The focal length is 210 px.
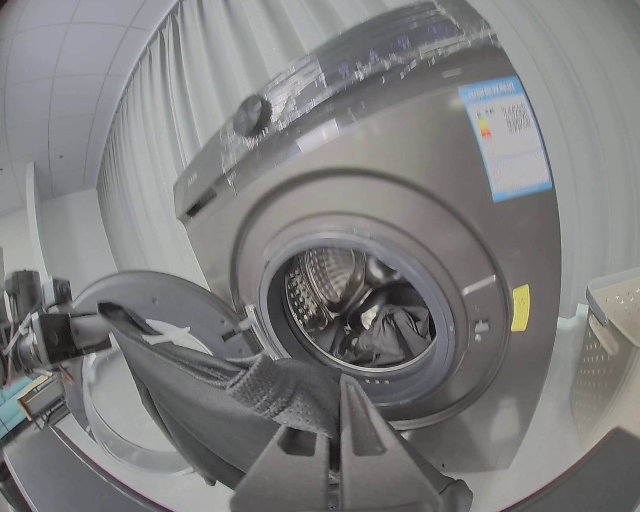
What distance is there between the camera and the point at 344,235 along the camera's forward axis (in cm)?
25.2

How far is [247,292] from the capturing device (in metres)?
0.392

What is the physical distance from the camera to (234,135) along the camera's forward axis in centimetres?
27.7

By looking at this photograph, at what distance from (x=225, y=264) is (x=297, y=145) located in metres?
0.268

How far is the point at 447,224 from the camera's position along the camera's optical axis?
194 millimetres

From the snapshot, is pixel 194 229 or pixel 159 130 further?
pixel 159 130

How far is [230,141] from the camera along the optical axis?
0.283 meters

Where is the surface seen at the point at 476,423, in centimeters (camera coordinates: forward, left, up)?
(22.5, -26.3, -28.2)

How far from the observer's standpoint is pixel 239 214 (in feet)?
1.056

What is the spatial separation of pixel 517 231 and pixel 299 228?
26.3 cm

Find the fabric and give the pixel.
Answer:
(282, 387)

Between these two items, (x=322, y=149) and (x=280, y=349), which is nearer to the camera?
(x=322, y=149)

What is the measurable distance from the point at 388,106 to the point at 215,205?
12.20 inches

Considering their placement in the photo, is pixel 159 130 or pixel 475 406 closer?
pixel 475 406

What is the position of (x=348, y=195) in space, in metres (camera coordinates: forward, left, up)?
(0.239, -0.034, 0.073)

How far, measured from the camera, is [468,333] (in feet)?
0.694

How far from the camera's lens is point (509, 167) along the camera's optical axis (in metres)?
0.142

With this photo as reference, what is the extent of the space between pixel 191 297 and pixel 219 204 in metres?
0.174
